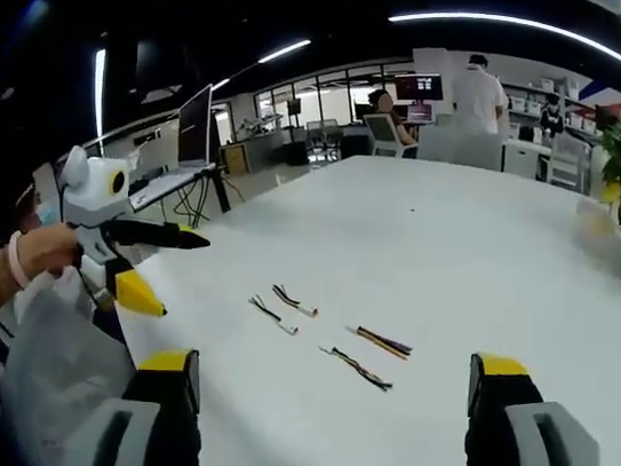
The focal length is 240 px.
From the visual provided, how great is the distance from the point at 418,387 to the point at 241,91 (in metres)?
6.640

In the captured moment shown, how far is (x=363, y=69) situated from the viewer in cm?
451.1

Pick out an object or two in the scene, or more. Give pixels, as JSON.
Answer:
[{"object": "longer cables", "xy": [359, 366]}, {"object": "shorter cables", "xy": [285, 300]}]

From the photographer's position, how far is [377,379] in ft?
0.647

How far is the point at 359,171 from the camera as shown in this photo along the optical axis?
90.0cm

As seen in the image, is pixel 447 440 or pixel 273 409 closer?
pixel 447 440

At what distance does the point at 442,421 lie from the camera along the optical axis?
138 mm

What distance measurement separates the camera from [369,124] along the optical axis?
2275 millimetres

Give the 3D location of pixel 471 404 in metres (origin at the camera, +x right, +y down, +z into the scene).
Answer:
(0.063, 0.068, 0.061)

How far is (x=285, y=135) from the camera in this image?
484.1 centimetres

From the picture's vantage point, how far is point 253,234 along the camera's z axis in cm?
53.6

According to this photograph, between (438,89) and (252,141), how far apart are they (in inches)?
133.67

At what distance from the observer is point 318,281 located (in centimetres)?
35.3

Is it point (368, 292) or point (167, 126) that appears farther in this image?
point (167, 126)

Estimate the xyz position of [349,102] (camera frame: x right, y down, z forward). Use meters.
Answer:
(0.841, -3.044, 4.980)

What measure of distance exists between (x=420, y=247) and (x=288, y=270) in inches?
8.95

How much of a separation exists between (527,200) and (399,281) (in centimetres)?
57.2
